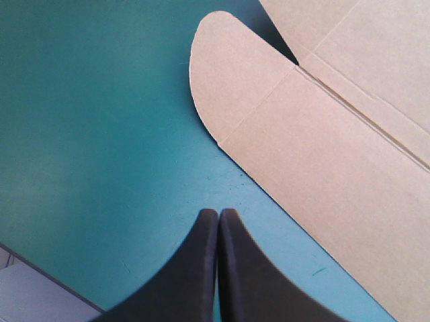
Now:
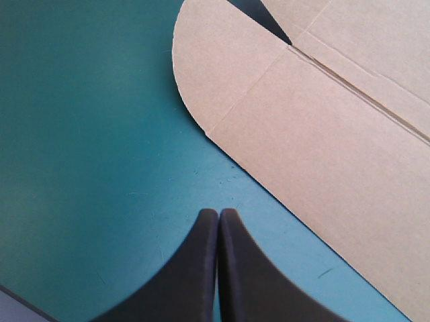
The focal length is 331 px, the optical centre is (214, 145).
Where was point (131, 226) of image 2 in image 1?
[152, 225]
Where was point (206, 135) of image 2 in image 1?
[218, 145]
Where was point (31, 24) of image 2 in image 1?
[59, 34]
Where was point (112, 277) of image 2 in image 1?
[136, 268]
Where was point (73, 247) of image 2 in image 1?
[103, 241]
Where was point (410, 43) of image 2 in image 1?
[408, 69]
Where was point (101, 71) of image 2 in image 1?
[124, 81]
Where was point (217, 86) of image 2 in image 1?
[229, 101]
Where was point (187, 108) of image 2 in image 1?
[201, 120]
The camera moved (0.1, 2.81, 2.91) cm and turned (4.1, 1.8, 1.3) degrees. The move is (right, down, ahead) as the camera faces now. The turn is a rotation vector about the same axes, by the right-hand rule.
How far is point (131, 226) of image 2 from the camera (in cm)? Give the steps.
In image 1: (152, 225)
Lens distortion: small
With the camera's turn undone = (152, 225) rotated by (-4.1, -1.8, -1.3) degrees = (142, 253)
Parallax in y = 253 − 226 = 27 px
Pixels from centre = 253 − 145 = 108 px
Depth = (focal length × move down − pixels from centre × move ahead) / parallax = (331 × 2.81 − 108 × 2.91) / 27 = (930.11 − 314.28) / 27 = 615.83 / 27 = 22.8 cm
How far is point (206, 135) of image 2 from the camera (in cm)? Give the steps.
In image 1: (218, 145)
Lens distortion: small
With the camera's turn undone = (218, 145) rotated by (-4.1, -1.8, -1.3) degrees = (208, 169)
Parallax in y = 169 − 135 = 34 px
Pixels from centre = 169 − 145 = 24 px
Depth = (focal length × move down − pixels from centre × move ahead) / parallax = (331 × 2.81 − 24 × 2.91) / 34 = (930.11 − 69.84) / 34 = 860.27 / 34 = 25.3 cm
